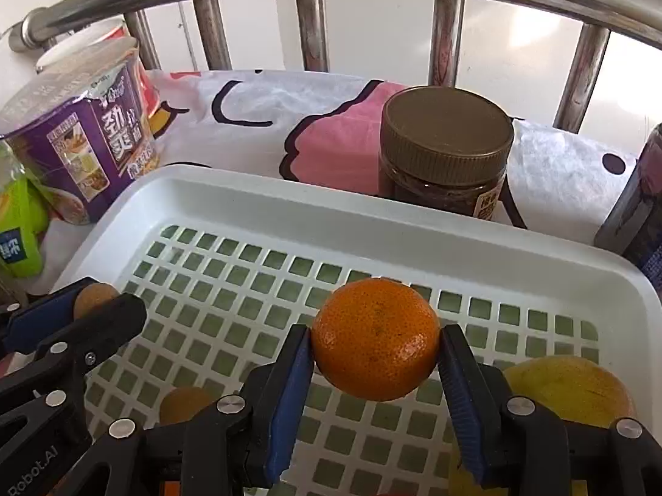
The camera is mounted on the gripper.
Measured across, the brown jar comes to 6.5 cm.
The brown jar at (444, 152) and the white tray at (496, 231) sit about 4.5 cm from each other.
